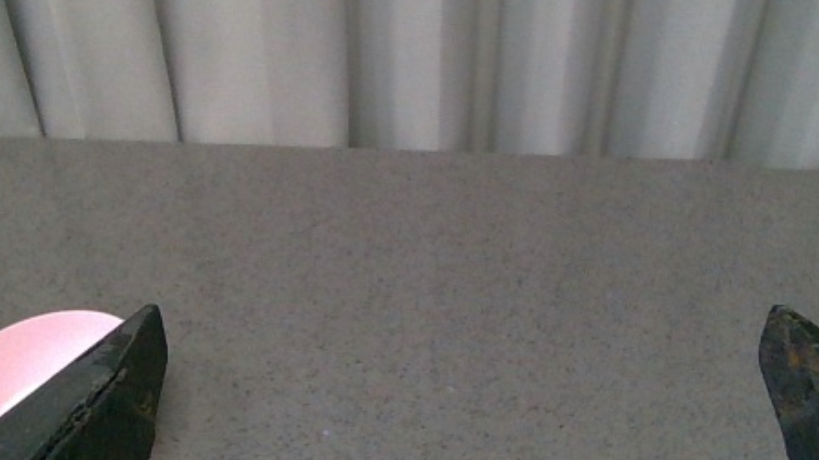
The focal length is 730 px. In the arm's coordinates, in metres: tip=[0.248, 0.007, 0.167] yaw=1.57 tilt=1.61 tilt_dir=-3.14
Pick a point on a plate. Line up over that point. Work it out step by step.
Plate: pixel (13, 362)
Spot straight below the gripper: below the picture
Offset right in the picture ≈ -0.248 m
Offset up in the picture ≈ 0.257 m
Picture right, in the arm's axes = (cos(yaw), sin(yaw)) = (cos(1.57), sin(1.57)) = (0.001, 1.000)
Picture up, in the arm's axes = (-sin(yaw), cos(yaw)) = (-1.000, 0.001)
Move = offset right × picture right + offset up × picture up = -0.248 × (0.001, 1.000) + 0.257 × (-1.000, 0.001) = (-0.257, -0.248) m
New position = tip + move = (0.248, 0.007) + (-0.257, -0.248) = (-0.009, -0.241) m
Distance to move = √((-0.257)² + (-0.248)²) = 0.357 m
Lined up already (within 0.02 m)? 0.357 ≥ 0.02, so no
